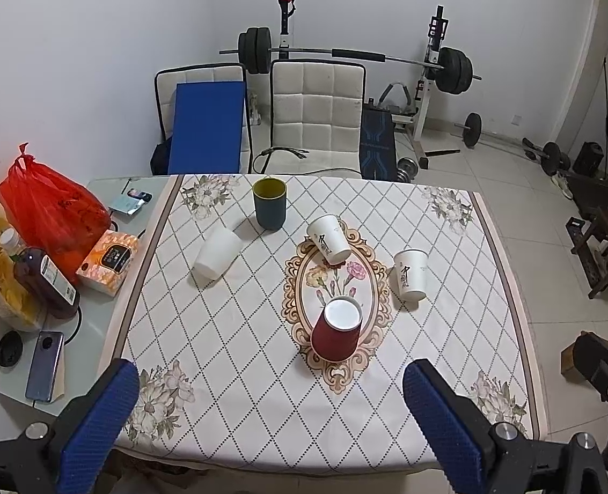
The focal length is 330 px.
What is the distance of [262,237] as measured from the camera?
753 millimetres

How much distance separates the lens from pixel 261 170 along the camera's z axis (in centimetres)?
144.1

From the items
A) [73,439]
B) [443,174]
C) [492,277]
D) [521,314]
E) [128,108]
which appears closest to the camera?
[73,439]

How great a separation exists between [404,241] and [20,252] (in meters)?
0.847

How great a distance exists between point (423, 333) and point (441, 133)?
2.535m

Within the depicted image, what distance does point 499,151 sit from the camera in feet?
8.433

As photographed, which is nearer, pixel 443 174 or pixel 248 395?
pixel 248 395

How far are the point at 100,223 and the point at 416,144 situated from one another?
7.550ft

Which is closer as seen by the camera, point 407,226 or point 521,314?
point 521,314

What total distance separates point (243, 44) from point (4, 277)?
1897mm

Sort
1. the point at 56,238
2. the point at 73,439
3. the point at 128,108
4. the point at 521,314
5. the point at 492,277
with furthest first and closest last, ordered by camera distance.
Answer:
the point at 128,108 → the point at 492,277 → the point at 521,314 → the point at 56,238 → the point at 73,439

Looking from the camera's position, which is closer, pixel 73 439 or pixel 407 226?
pixel 73 439

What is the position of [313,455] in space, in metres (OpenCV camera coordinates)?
(0.024, 0.342, 0.458)

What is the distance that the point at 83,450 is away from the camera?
6.9 centimetres

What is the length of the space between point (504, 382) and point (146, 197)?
0.993 meters

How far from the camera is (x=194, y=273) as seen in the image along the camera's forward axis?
2.231 feet

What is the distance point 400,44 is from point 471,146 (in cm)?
106.3

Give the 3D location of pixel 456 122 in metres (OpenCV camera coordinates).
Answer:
(1.395, -1.128, 2.559)

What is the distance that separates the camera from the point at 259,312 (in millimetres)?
633

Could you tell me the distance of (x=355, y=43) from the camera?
2102 mm

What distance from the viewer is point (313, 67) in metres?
1.259

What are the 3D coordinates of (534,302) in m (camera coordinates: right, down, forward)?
(1.349, 0.297, 1.530)

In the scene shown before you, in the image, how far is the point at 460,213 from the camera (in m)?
0.842
